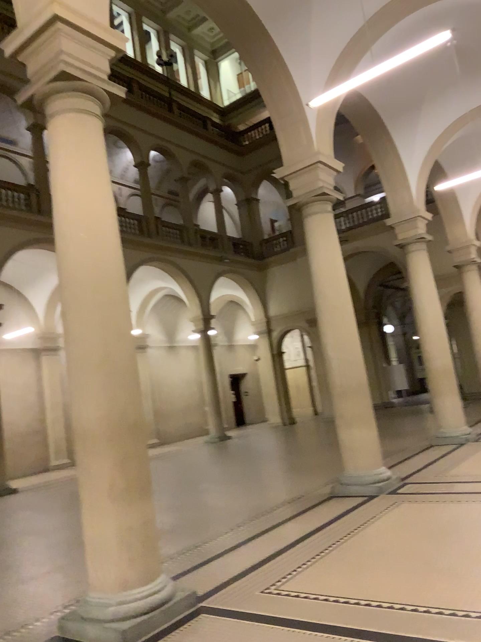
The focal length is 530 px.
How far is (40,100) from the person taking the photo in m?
4.40

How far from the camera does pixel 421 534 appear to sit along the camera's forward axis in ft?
15.6

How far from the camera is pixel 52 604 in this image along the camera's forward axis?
4.28 metres

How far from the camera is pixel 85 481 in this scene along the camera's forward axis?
387 centimetres

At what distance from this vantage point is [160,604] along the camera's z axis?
12.5ft

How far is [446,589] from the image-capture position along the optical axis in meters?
3.57

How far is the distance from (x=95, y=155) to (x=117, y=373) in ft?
5.75

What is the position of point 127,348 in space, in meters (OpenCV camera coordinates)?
(-0.86, 0.27, 4.11)

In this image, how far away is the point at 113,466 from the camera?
3.85 metres

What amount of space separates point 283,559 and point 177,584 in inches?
36.4

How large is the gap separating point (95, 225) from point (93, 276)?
1.34 feet

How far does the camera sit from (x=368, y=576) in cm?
396

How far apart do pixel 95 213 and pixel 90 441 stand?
174 centimetres

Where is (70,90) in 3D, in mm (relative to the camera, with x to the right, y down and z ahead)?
(-1383, -1827, 4363)

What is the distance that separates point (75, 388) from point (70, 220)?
1.30 metres

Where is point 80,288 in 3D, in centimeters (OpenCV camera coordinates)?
(-120, -19, 403)

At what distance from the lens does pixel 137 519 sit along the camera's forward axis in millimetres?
3838
